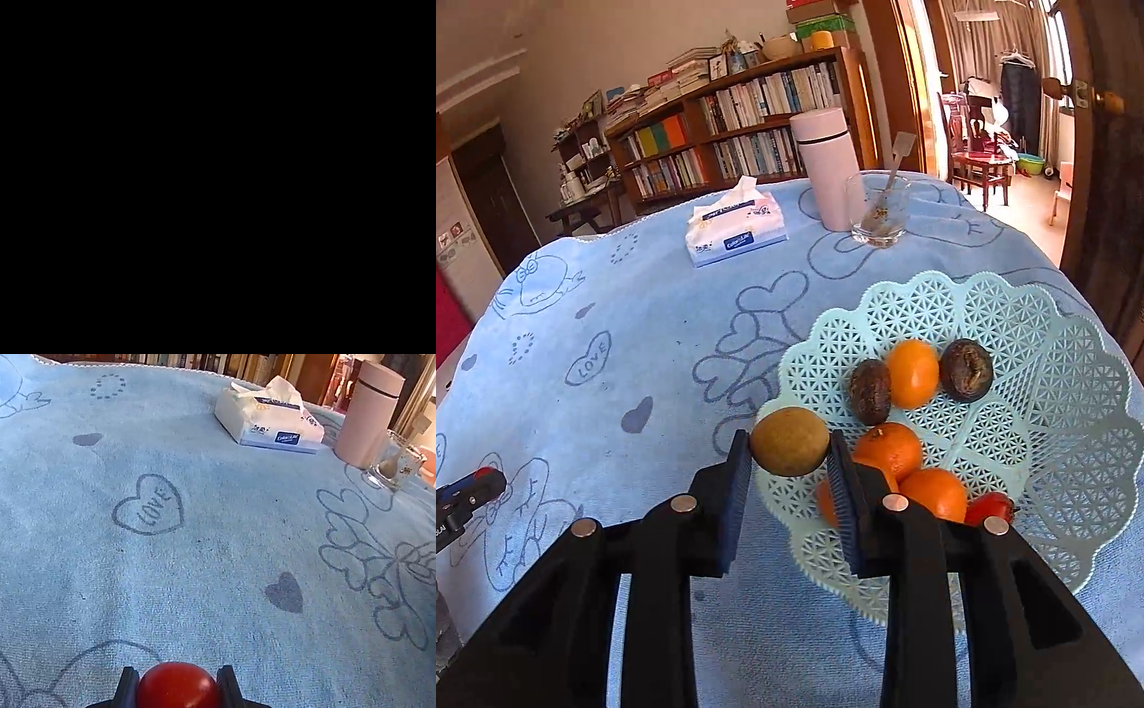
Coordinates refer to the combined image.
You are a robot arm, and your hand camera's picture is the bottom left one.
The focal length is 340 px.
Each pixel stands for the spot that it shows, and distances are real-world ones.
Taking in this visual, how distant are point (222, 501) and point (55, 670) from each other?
0.20 metres

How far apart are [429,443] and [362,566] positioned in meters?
4.10

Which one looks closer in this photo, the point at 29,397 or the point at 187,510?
the point at 187,510

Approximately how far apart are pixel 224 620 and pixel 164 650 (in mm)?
46

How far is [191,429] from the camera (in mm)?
407

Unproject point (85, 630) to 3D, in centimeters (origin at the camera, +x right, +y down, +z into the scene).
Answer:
(-7.4, 5.5, 17.5)

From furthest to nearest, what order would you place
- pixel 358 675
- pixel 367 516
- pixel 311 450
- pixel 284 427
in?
pixel 311 450, pixel 284 427, pixel 367 516, pixel 358 675

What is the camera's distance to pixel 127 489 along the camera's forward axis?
283 millimetres

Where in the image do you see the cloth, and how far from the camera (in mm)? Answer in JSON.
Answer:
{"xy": [69, 556], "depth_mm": 213}

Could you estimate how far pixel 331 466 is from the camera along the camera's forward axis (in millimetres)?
445

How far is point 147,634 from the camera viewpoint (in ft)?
0.61

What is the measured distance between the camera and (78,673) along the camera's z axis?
0.15 meters

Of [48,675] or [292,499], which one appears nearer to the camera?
[48,675]

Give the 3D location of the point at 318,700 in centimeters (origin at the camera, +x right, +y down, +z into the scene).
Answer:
(6.3, 9.8, 18.1)

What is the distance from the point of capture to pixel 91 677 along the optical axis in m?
0.15

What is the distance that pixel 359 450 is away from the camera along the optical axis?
0.47 m

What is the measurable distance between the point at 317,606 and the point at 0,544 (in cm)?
23.3

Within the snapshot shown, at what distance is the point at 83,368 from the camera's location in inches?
18.60
